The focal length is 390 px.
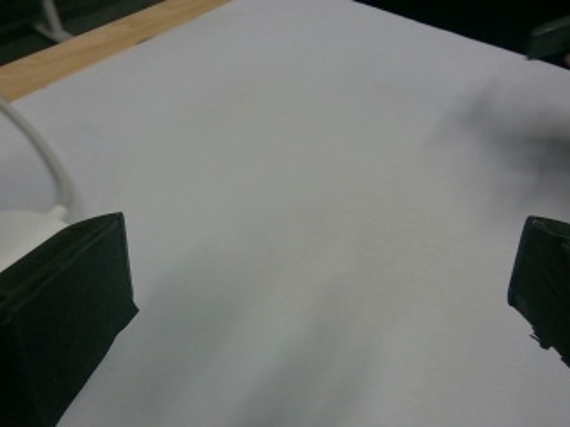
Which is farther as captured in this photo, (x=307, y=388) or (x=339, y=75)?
(x=339, y=75)

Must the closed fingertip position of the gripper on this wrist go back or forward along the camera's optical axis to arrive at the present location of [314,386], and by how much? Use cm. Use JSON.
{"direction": "forward", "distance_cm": 9.3}

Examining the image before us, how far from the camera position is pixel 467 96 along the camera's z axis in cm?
40.6

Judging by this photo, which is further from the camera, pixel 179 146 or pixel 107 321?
pixel 179 146

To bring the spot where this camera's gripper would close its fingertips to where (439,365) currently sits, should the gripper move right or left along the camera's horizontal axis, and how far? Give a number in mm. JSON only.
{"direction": "right", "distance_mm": 79}

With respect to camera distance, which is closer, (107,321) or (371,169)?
(107,321)

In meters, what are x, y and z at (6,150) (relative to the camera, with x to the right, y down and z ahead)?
(-0.218, -0.049, 0.299)

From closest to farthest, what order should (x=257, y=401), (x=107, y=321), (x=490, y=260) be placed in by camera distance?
1. (x=107, y=321)
2. (x=257, y=401)
3. (x=490, y=260)

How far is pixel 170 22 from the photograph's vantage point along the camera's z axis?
1.503 feet

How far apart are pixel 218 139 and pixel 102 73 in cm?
15.1

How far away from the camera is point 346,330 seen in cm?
22.9

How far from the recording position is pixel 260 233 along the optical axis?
0.883 feet

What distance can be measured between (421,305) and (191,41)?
366mm

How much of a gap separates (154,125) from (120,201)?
0.293ft

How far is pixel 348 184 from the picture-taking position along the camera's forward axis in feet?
1.01

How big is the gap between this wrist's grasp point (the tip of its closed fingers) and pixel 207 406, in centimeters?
13.1

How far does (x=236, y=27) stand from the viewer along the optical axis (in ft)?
1.52

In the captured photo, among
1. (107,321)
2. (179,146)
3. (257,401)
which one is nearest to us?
(107,321)

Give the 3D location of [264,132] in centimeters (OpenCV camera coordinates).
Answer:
(-1.8, -7.1, 34.1)

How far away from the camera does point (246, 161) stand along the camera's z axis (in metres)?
0.31

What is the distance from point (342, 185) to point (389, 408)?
6.39 inches

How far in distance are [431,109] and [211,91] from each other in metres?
0.22

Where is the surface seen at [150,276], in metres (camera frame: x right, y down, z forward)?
(-0.084, 0.039, 0.240)

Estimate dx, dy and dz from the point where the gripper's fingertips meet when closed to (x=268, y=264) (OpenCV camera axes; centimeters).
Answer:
(-2.0, 2.6, 14.0)

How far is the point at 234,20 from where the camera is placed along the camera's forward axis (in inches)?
18.67

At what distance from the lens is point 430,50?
0.47m
